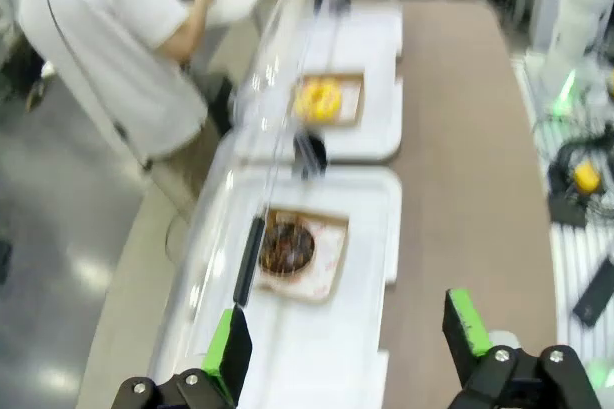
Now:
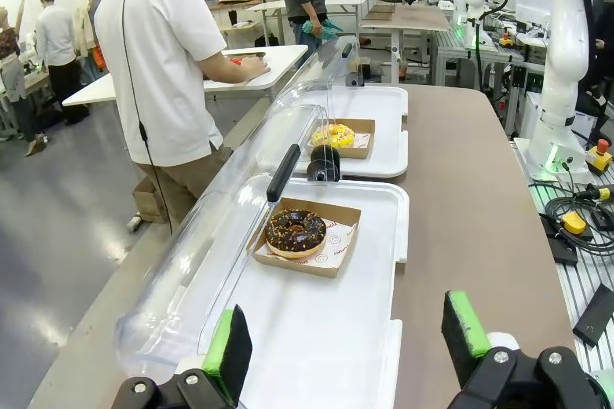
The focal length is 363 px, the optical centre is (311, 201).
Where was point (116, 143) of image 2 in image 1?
hidden
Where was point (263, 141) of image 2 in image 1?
[225, 200]
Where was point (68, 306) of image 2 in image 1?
[99, 263]
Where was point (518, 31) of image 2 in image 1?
out of view
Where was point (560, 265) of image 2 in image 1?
[568, 227]
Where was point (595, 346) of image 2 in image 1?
[591, 330]
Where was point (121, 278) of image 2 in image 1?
[142, 223]
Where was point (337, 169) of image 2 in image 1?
[322, 159]
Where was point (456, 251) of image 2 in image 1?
[450, 254]
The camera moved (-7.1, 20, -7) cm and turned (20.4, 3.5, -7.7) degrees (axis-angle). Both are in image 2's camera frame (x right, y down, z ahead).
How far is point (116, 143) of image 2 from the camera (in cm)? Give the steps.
Same point in image 1: hidden, so can't triangulate
Estimated depth ≈ 301.1 cm
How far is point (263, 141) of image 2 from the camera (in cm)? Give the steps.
Same point in image 1: (225, 200)
Lens distortion: small
With the camera's turn undone = (225, 200) rotated by (-20.4, -3.5, 7.7) degrees = (187, 321)
Parallax in y = 321 - 141 = 180 px
Pixels from centre = 321 - 201 = 120 px
Depth = (focal length × move down - pixels from centre × move ahead) / parallax = (363 × 20 - 120 × (-7)) / 180 = (7260 - (-840)) / 180 = 8100 / 180 = 45.0 cm
